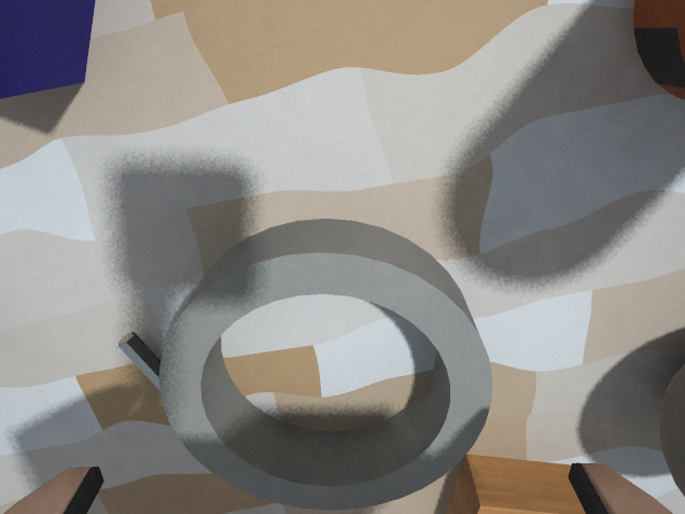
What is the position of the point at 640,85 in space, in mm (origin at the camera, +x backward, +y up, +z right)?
(-123, 45, 79)

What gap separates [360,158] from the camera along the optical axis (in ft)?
0.435

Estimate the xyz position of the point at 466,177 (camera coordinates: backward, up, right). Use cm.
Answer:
(-13.4, 2.3, 3.6)

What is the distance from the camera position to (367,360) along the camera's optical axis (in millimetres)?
164

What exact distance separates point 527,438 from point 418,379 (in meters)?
0.052

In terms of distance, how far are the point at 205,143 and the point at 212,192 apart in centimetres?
1.4

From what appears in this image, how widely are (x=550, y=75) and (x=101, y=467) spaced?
0.708 ft

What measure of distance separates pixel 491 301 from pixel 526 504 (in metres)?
0.078

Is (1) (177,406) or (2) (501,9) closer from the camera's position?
(2) (501,9)

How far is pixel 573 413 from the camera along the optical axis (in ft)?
0.569

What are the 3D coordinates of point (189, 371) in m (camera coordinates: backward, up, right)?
(-0.137, -0.034, -0.045)

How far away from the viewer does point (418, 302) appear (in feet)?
0.411

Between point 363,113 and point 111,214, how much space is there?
82mm

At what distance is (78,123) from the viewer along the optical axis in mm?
130

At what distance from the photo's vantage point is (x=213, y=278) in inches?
5.07

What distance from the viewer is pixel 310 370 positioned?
0.167 m

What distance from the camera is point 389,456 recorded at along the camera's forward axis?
0.528 ft

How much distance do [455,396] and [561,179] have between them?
7.1 cm

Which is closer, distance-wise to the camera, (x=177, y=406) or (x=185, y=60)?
(x=185, y=60)

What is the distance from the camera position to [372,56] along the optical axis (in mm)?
121

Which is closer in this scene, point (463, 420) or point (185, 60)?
point (185, 60)
